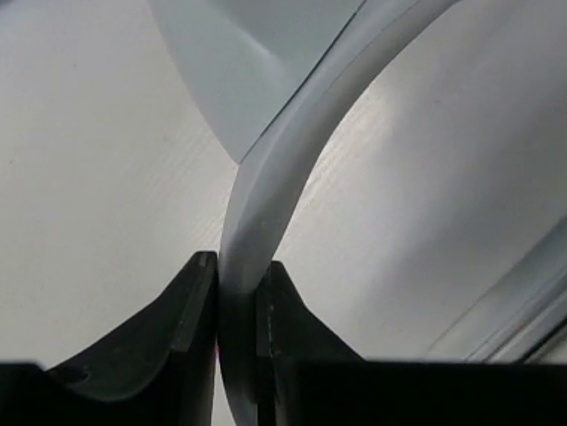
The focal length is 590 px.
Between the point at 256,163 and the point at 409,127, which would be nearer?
the point at 256,163

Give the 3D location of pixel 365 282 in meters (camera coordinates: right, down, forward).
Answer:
(0.044, 0.037, 0.320)

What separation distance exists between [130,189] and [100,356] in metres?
0.271

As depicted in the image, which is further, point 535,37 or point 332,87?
point 535,37

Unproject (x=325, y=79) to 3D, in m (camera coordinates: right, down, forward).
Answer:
(0.008, -0.026, 0.112)

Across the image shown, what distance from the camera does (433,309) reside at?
1.030 feet

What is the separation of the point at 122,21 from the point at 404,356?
24.3 centimetres

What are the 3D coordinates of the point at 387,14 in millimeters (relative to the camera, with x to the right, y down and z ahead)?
(20, -37, 110)

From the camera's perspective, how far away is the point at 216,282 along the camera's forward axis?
0.430 feet

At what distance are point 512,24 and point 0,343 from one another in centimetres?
37.0

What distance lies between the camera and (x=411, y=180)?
30.2cm

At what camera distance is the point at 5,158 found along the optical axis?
36.2cm

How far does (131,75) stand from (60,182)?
83mm

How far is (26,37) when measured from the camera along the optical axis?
33.9 centimetres

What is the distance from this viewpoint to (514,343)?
1.008 ft

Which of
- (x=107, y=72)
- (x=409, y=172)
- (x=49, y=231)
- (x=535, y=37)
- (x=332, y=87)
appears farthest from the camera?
(x=49, y=231)

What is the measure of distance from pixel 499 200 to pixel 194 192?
0.536ft

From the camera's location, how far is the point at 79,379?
2.77 inches

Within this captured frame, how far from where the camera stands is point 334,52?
11.2 centimetres

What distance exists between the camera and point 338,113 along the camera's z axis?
4.56 inches

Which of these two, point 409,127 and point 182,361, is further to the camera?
point 409,127

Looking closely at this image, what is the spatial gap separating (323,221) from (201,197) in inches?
2.80

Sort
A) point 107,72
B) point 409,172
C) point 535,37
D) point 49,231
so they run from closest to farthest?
1. point 535,37
2. point 409,172
3. point 107,72
4. point 49,231
